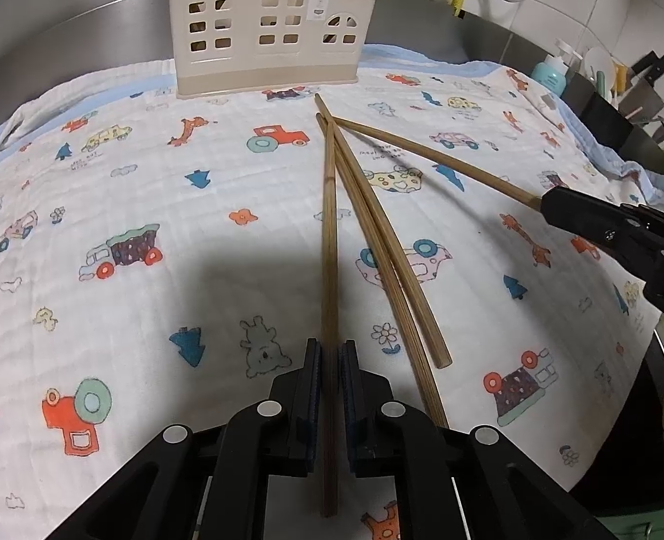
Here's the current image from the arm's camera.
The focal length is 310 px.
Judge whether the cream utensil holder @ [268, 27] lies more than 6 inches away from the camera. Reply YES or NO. YES
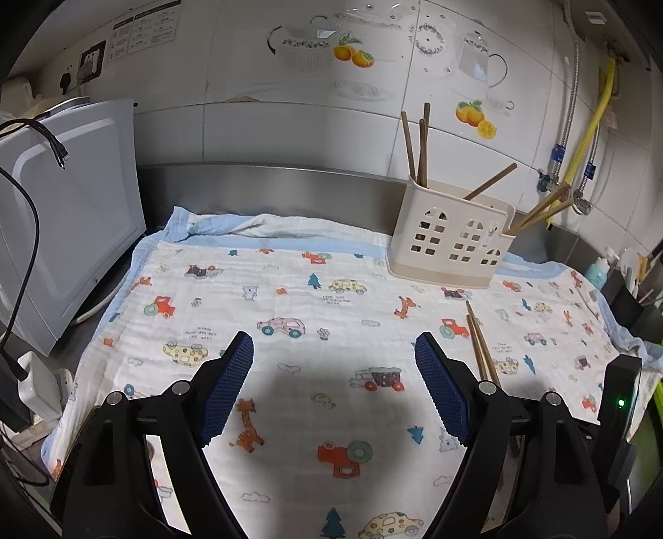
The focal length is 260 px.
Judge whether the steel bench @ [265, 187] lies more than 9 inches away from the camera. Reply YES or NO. YES
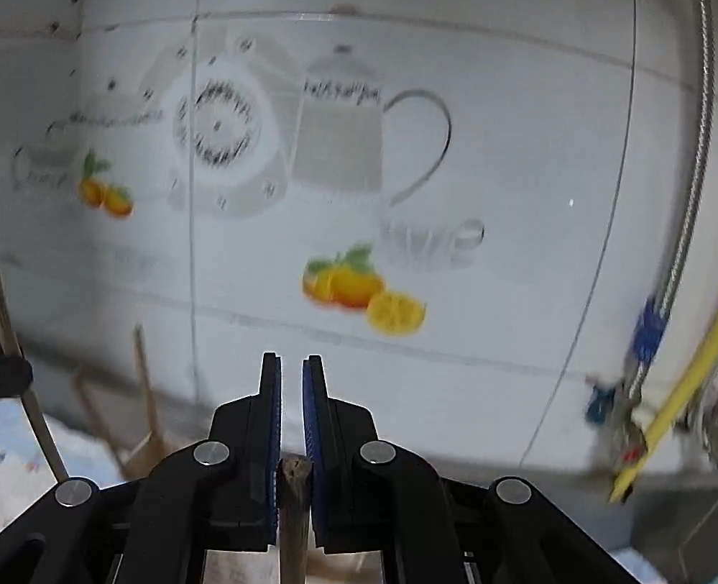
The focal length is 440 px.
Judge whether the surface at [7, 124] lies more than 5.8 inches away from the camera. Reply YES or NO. YES
